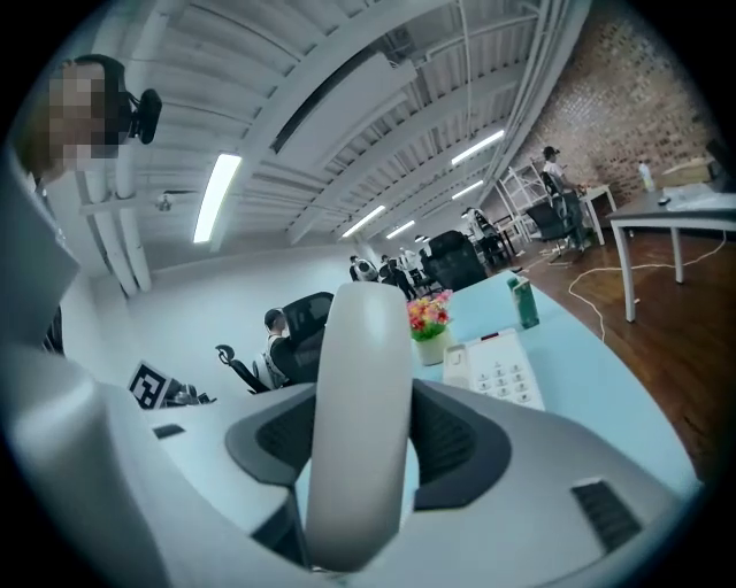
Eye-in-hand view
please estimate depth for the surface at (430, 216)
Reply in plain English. Its depth is about 4.90 m.
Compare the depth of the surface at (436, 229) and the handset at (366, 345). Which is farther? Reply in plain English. the surface at (436, 229)
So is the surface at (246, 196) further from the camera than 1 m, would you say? yes
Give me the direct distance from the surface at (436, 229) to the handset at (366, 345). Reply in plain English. Around 5.63 m.
